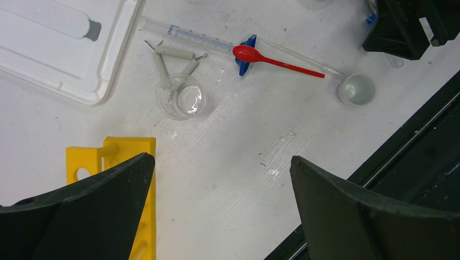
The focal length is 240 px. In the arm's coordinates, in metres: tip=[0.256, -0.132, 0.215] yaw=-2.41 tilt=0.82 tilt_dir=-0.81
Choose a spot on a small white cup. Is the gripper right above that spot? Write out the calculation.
Small white cup: at (357, 91)
Where the gripper would land: (232, 135)
Offset right in the picture ≈ 0.181 m
Offset up in the picture ≈ 0.065 m
Picture right, in the arm's axes = (cos(yaw), sin(yaw)) = (cos(-2.41), sin(-2.41)) = (-0.744, -0.668)
Picture up, in the arm's axes = (-sin(yaw), cos(yaw)) = (0.668, -0.744)
Move = offset right × picture right + offset up × picture up = 0.181 × (-0.744, -0.668) + 0.065 × (0.668, -0.744) = (-0.091, -0.169) m
Target = tip + move = (0.256, -0.132) + (-0.091, -0.169) = (0.165, -0.301) m
Length of the move = √((-0.091)² + (-0.169)²) = 0.192 m
Lined up (within 0.02 m)? 0.192 ≥ 0.02, so no
